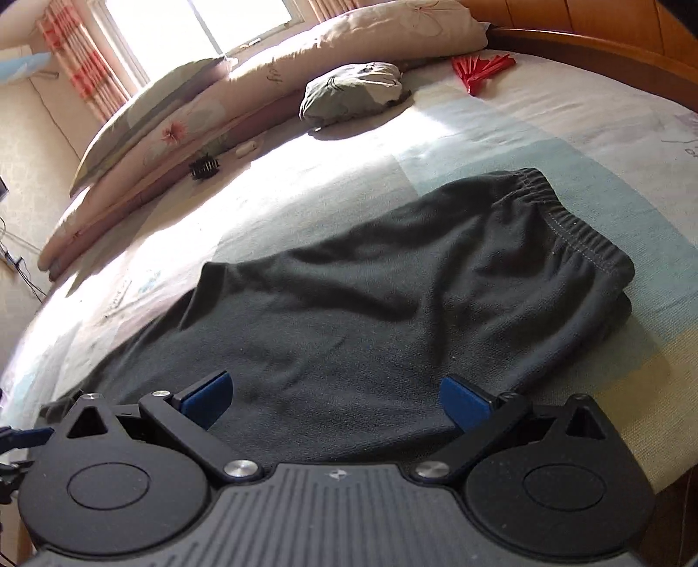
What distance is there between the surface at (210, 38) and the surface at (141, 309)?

260.8 cm

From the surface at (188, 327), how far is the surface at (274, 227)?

14.4 cm

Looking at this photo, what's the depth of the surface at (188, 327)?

28.0 cm

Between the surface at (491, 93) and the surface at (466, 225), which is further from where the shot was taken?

The surface at (491, 93)

